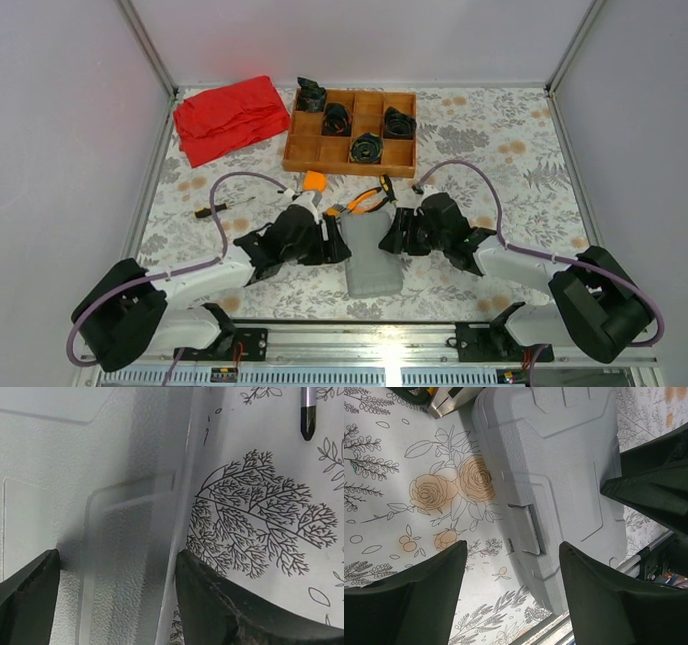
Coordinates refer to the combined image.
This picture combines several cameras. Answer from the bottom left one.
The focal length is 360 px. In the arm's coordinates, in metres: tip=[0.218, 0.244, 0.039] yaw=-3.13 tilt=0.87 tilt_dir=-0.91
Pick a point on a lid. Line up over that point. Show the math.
Lid: pixel (61, 445)
Spot straight below the gripper: (117, 558)
Gap right in the picture: about -0.015 m
Gap up in the picture: about 0.046 m
Picture right, in the arm's axes = (cos(yaw), sin(yaw)) = (cos(-3.13), sin(-3.13)) = (-1.000, -0.012)
Picture up, in the arm's axes = (-sin(yaw), cos(yaw)) = (0.012, -1.000)
Move = gap right * picture right + gap up * picture up = -0.015 * (-1.000, -0.012) + 0.046 * (0.012, -1.000) = (0.016, -0.046) m
New position = tip + move = (0.218, 0.244) + (0.016, -0.046) = (0.234, 0.198) m
Distance to move = sqrt(0.016^2 + (-0.046)^2) = 0.049 m
Lined up before moving (within 0.02 m)? 0.049 >= 0.02, so no
